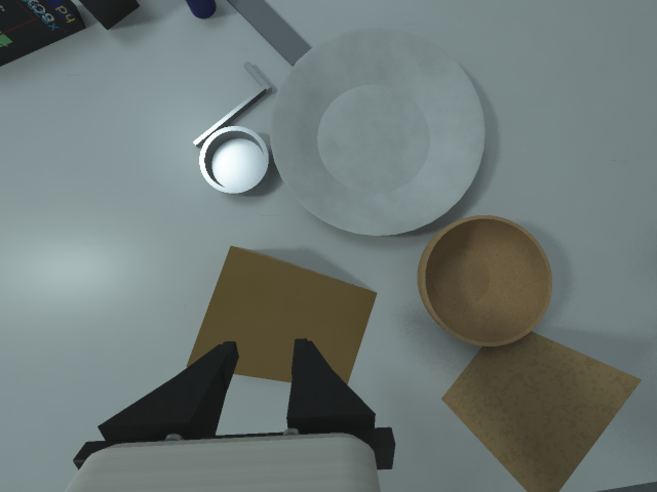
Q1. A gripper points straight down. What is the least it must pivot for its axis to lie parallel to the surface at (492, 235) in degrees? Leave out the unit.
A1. 28

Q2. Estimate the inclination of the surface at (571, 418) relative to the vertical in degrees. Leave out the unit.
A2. 15

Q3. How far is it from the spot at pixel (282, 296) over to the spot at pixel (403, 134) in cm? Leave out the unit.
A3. 16.8

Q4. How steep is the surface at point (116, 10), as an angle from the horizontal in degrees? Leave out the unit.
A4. 90

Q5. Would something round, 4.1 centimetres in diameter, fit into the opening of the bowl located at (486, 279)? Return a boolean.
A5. True

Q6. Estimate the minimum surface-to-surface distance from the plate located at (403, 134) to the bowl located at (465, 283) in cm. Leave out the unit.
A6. 1.0

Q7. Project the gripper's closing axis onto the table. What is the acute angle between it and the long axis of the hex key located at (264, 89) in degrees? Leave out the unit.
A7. 39

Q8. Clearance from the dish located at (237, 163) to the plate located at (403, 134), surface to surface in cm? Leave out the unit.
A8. 0.8

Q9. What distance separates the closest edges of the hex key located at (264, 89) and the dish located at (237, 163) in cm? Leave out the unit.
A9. 0.7

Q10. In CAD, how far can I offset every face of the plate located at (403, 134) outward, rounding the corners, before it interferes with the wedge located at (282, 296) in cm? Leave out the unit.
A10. 3.8

